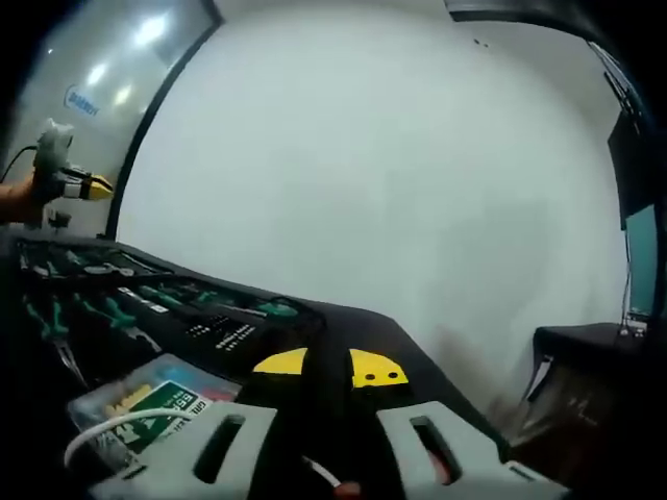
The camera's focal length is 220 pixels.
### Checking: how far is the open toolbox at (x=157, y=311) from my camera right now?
Roughly 18.6 cm from the viewpoint.

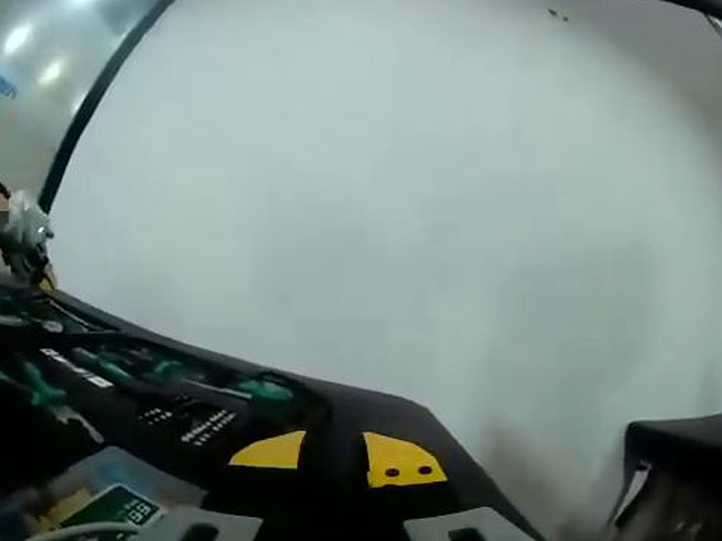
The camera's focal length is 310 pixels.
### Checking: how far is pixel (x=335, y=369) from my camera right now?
Roughly 60.8 cm from the viewpoint.

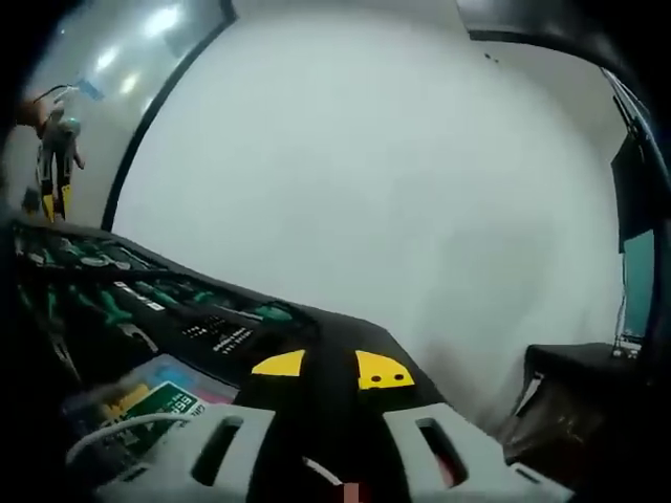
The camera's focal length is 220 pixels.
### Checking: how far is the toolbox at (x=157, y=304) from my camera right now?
Roughly 19.9 cm from the viewpoint.

